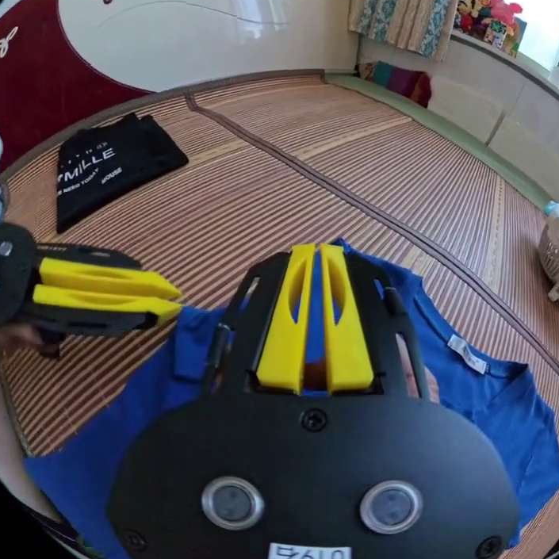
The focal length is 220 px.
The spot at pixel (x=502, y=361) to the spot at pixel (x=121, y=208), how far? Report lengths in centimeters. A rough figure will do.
It comes to 90 cm.
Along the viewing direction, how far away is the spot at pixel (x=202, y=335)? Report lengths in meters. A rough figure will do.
0.30 m from the camera.
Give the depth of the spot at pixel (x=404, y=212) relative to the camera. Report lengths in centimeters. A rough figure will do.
Maybe 48 cm.
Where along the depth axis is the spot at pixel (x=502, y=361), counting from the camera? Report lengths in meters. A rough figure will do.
It's 0.27 m away.
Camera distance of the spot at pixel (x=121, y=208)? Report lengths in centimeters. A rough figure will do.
Looks like 46 cm.
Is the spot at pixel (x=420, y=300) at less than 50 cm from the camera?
yes
